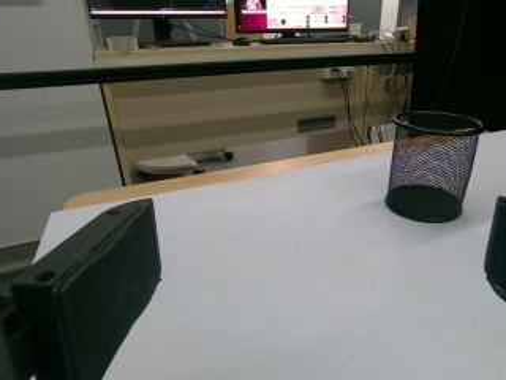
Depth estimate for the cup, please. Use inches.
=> 13.1 inches
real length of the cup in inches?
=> 4.9 inches
